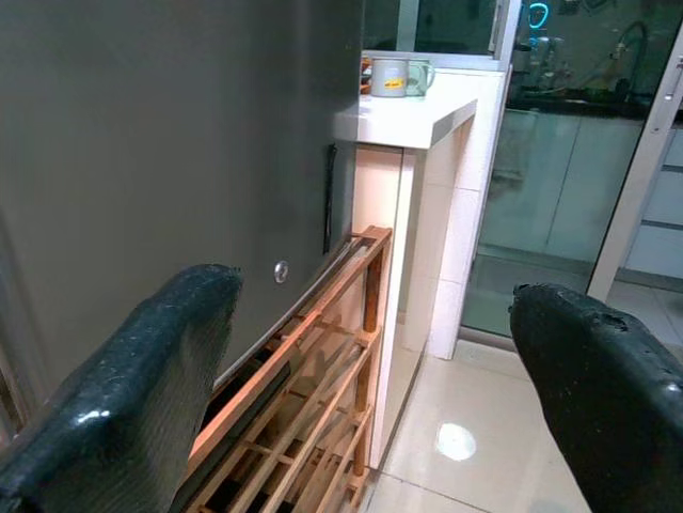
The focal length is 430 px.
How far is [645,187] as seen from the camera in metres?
1.078

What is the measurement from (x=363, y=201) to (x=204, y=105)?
414mm

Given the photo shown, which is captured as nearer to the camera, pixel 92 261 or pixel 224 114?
pixel 92 261

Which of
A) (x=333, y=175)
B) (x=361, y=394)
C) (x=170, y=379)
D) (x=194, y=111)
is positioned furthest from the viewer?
(x=361, y=394)

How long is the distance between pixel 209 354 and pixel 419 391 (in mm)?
1175

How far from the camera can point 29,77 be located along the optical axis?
17.2 centimetres

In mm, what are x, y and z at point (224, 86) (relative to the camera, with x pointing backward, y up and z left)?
(-275, 106, 74)

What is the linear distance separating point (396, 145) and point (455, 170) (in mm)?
475

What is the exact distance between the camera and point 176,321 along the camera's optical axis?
70 millimetres

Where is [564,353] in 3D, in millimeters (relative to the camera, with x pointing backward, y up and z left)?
(-80, -19, -42)

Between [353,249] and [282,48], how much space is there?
0.315m

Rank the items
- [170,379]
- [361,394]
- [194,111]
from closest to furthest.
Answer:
[170,379] → [194,111] → [361,394]

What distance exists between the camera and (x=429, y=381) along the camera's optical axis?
1.212m

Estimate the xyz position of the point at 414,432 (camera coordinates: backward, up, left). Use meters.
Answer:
(-1.052, -0.444, -0.183)

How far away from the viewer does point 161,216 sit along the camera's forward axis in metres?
0.248

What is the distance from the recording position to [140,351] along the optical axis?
6.2cm

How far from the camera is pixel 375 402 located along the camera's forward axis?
0.819 m

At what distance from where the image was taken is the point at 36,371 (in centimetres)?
20.2

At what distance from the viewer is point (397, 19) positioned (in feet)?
3.640

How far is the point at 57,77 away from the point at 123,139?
1.57 inches

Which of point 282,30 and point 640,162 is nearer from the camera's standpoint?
point 282,30

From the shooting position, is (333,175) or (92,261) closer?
(92,261)

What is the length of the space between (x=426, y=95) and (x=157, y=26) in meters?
0.880
